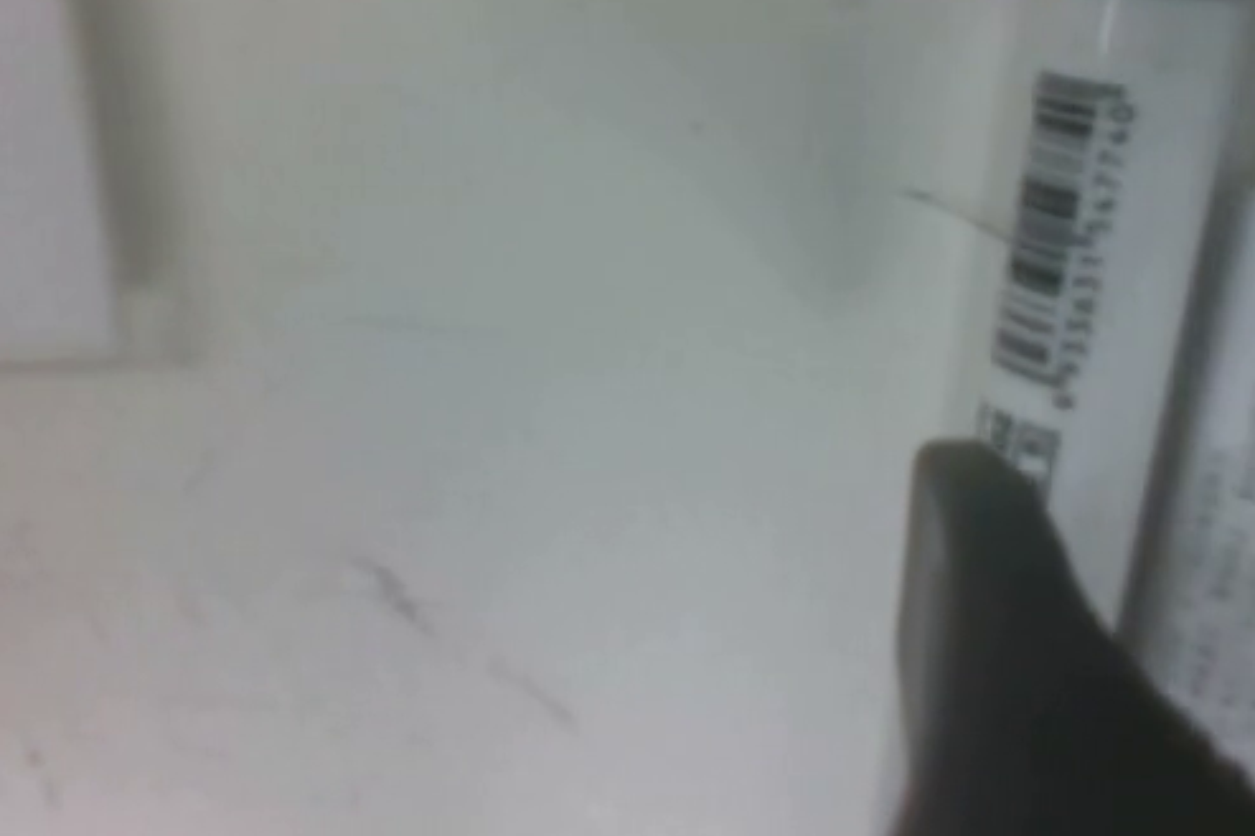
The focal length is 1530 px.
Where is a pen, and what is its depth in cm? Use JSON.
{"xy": [1091, 199], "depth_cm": 12.8}
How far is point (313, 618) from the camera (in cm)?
14.4
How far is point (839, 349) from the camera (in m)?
0.137
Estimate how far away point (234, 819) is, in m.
0.150
